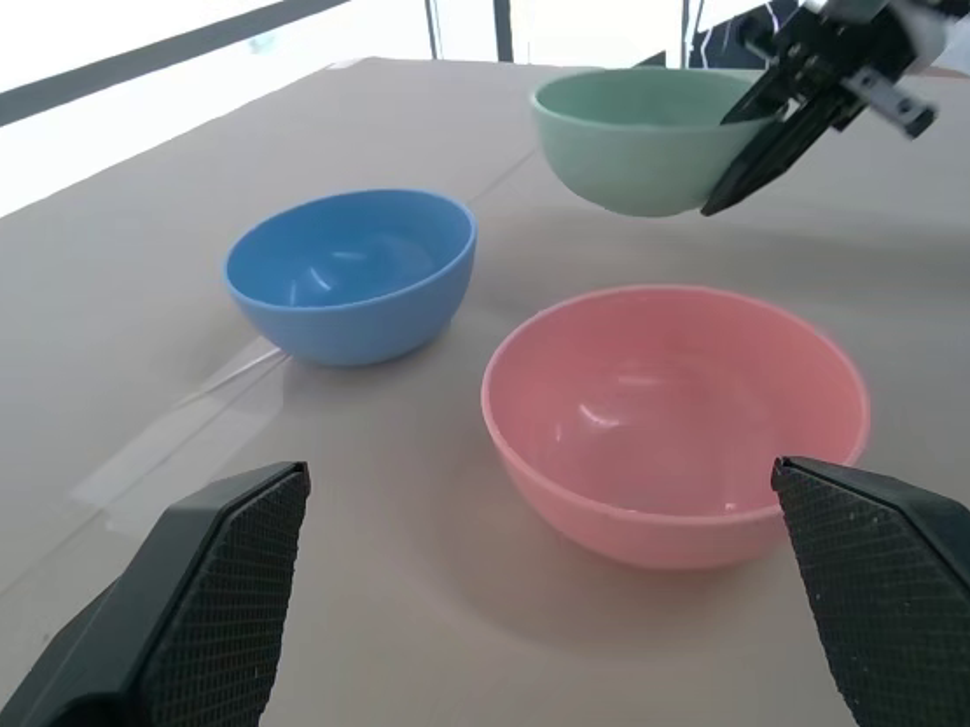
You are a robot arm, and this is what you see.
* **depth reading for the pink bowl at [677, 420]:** 11.5 inches
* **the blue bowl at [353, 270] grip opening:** 4.6 inches
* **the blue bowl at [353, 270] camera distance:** 16.3 inches
